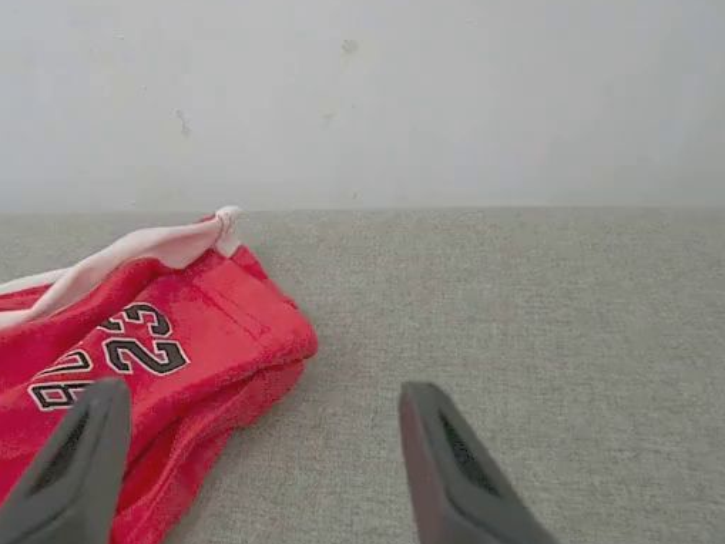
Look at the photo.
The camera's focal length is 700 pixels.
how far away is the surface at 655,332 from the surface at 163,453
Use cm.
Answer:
18.8
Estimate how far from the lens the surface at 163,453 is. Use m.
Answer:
0.212
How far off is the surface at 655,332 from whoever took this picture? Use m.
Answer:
0.281
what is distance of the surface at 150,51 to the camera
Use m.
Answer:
0.470
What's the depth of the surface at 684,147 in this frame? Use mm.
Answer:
483
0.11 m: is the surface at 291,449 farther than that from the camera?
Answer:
Yes
